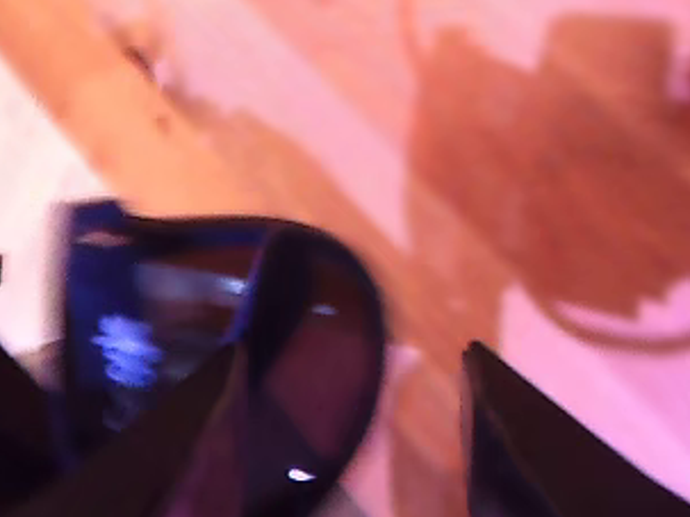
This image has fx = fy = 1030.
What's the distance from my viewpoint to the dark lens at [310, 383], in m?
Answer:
The camera is separated from the dark lens at [310, 383] by 0.145m.
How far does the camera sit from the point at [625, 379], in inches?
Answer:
From where the picture was taken, the point at [625, 379] is about 9.5in away.
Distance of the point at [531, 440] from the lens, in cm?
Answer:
Relative to the camera, the point at [531, 440] sits at a depth of 10.5cm.
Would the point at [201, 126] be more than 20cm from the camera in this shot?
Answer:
yes
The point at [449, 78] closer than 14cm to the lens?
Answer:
no
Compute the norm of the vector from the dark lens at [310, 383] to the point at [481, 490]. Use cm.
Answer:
As the crow flies, the dark lens at [310, 383] to the point at [481, 490] is 3.4cm.
